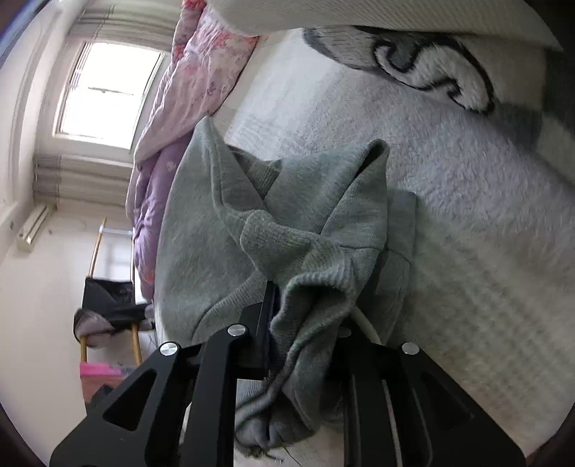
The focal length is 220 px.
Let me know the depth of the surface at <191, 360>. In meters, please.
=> Close to 0.069 m.
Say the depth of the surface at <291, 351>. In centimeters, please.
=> I'd say 7.6 cm.
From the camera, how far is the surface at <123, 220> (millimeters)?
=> Roughly 2676 mm from the viewpoint.
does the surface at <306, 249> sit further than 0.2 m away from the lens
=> No.
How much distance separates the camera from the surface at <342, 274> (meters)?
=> Approximately 0.081 m.
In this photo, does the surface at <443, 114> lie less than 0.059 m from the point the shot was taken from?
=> No.
